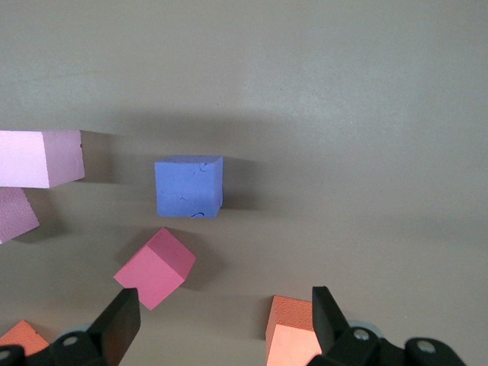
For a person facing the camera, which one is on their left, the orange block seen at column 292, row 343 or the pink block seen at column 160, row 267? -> The orange block
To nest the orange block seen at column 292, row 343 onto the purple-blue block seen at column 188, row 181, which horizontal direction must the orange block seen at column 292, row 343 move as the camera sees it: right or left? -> Left
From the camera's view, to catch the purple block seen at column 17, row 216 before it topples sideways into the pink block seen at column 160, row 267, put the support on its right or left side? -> Right
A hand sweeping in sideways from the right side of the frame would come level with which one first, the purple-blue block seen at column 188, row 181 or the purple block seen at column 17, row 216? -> The purple-blue block
